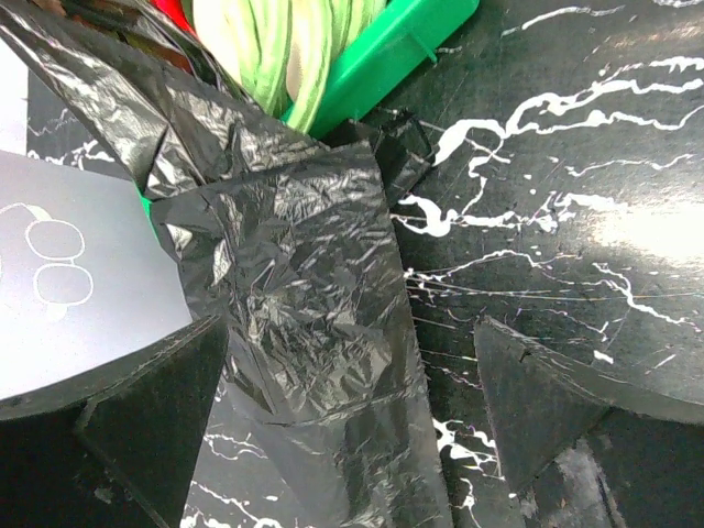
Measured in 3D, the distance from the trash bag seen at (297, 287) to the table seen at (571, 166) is 147 millimeters.
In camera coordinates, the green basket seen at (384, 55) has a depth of 210 millimeters.
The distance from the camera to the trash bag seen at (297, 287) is 200 millimeters.
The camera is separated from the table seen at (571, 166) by 210 millimeters.
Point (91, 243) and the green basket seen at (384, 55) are 221 millimeters apart.
